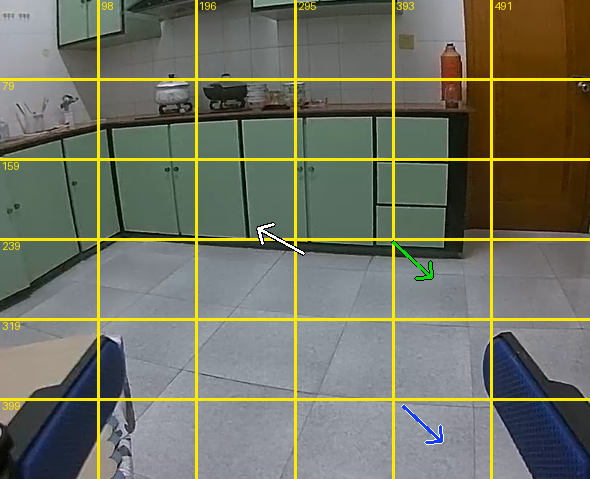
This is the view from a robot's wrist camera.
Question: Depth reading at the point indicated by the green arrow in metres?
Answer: ~2.14 m

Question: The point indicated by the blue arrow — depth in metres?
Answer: ~1.13 m

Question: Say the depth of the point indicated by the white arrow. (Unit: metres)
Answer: ~2.60 m

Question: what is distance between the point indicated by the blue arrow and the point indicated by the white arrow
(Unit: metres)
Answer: ~1.72 m

